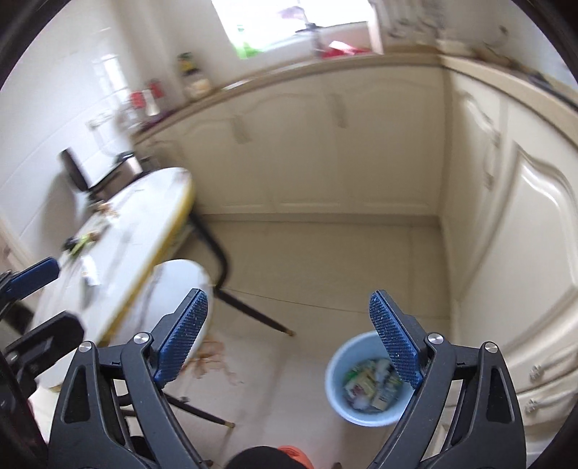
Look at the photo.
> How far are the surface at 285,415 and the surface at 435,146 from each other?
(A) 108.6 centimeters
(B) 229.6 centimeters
(A) 108.6 centimeters
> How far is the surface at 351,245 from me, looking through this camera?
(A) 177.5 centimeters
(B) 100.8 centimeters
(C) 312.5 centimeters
(B) 100.8 centimeters
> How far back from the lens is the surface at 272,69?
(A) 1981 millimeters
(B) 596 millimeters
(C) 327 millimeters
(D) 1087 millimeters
(D) 1087 millimeters
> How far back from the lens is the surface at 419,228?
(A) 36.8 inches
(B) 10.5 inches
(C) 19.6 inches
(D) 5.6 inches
(A) 36.8 inches
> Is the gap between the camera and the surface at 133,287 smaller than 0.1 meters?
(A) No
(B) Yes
(A) No
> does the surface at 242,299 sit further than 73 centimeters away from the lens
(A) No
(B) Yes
(B) Yes
